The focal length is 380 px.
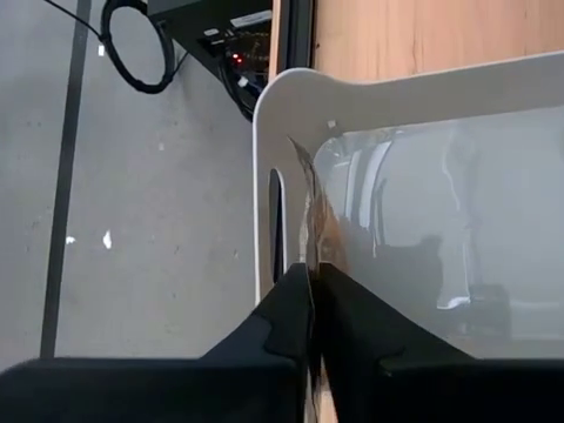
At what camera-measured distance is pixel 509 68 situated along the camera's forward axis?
174 mm

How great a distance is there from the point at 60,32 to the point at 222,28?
118.4 cm

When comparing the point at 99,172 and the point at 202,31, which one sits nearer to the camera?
the point at 202,31

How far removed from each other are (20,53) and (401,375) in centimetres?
198.8

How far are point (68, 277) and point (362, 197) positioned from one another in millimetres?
1415

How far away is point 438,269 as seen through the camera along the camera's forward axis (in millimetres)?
206

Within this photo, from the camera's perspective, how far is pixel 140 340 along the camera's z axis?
1.227 metres

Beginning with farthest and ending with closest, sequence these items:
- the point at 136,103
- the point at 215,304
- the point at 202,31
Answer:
the point at 136,103, the point at 215,304, the point at 202,31

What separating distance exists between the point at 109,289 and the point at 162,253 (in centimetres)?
24.4

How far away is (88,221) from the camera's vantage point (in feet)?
4.431

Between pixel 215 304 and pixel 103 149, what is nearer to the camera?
pixel 215 304

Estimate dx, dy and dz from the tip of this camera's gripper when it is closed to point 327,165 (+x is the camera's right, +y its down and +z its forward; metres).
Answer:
(0.017, -0.048, 0.117)

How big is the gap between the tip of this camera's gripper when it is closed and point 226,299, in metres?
1.079

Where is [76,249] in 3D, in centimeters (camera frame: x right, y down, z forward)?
(-73.6, 13.7, 135.3)

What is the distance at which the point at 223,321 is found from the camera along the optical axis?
114.1 centimetres

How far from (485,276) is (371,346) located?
165 mm

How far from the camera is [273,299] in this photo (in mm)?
79

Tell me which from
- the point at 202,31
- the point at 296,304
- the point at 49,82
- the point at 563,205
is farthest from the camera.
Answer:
the point at 49,82

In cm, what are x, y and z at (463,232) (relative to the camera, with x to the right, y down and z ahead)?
(9.8, 1.1, 20.5)

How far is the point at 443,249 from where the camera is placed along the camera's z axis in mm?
207

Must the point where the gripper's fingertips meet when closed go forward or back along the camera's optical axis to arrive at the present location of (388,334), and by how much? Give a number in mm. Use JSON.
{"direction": "back", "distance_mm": 45}

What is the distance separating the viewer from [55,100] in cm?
146.6

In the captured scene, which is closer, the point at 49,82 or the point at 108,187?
the point at 108,187

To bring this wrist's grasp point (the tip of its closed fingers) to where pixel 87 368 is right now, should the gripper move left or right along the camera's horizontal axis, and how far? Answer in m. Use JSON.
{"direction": "left", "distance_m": 0.028}

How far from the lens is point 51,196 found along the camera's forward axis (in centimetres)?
142.1

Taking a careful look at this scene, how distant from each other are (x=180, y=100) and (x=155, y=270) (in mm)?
571

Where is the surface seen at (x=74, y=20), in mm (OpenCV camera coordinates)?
(-814, -749, 1483)
